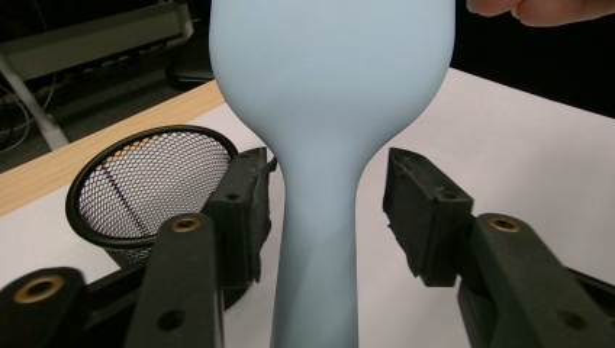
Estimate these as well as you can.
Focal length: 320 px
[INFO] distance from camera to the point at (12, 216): 10.8 in
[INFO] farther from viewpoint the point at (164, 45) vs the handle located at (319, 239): the point at (164, 45)
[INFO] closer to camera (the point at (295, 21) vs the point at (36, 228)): the point at (295, 21)
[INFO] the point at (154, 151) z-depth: 8.0 in
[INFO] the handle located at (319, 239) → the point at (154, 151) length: 6.3 in
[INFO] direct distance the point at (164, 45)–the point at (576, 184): 88.7 in
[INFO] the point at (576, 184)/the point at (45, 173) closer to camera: the point at (576, 184)
